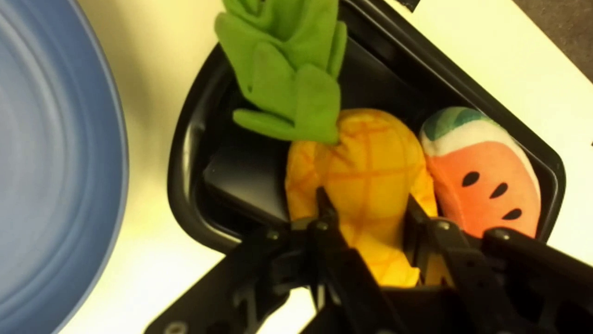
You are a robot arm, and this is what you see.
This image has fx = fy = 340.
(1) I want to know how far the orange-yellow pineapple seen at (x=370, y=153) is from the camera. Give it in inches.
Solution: roughly 5.7 in
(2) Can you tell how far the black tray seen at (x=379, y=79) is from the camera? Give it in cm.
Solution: roughly 20.0 cm
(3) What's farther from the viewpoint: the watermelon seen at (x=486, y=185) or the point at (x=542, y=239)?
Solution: the watermelon seen at (x=486, y=185)
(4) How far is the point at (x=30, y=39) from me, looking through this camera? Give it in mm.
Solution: roughly 149 mm
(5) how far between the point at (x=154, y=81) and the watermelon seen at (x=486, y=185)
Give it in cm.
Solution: roughly 17.6 cm
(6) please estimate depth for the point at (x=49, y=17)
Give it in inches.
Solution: roughly 5.5 in
